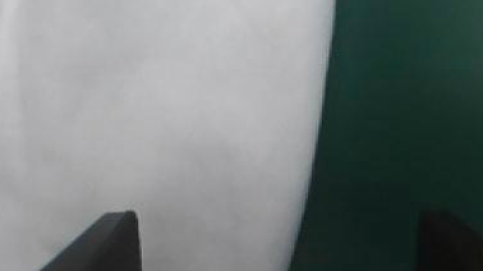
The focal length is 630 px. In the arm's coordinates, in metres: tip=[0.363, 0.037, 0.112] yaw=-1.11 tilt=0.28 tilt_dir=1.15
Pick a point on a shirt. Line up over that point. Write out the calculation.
Shirt: pixel (89, 69)
Where the gripper would land: (294, 204)
Error right in the image ~ -0.052 m
Error up in the image ~ 0.030 m
Image right, in the arm's axes = (cos(yaw), sin(yaw)) = (cos(-1.11), sin(-1.11)) = (0.445, -0.896)
Image up, in the arm's axes = (-sin(yaw), cos(yaw)) = (0.896, 0.445)
Move = error right * image right + error up * image up = -0.052 * (0.445, -0.896) + 0.030 * (0.896, 0.445) = (0.004, 0.060) m
Goal = tip + move = (0.363, 0.037) + (0.004, 0.060) = (0.367, 0.097) m
Length of the move = sqrt(0.004**2 + 0.060**2) = 0.060 m
Lined up to begin with (within 0.02 m)? 0.060 >= 0.02, so no
